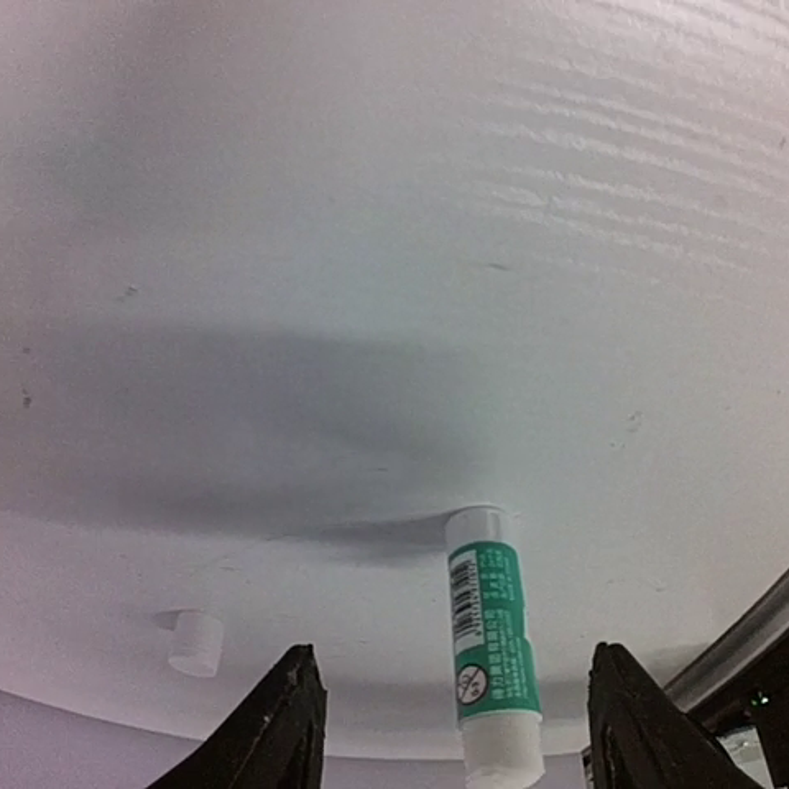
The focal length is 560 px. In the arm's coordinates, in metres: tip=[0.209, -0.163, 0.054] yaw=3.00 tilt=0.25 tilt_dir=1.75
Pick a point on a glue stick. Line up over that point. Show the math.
Glue stick: pixel (497, 694)
Where the gripper would land: (442, 453)
Gap right in the picture: about 0.008 m
Gap up in the picture: about -0.024 m
Picture right, in the arm's axes = (cos(yaw), sin(yaw)) = (cos(3.00), sin(3.00)) = (-0.990, 0.141)
Picture up, in the arm's axes = (-sin(yaw), cos(yaw)) = (-0.141, -0.990)
Move = gap right * picture right + gap up * picture up = 0.008 * (-0.990, 0.141) + (-0.024) * (-0.141, -0.990) = (-0.005, 0.025) m
New position = tip + move = (0.209, -0.163) + (-0.005, 0.025) = (0.204, -0.138) m
Distance to move = sqrt((-0.005)^2 + 0.025^2) = 0.025 m
Already lined up (within 0.02 m)? 0.025 >= 0.02, so no
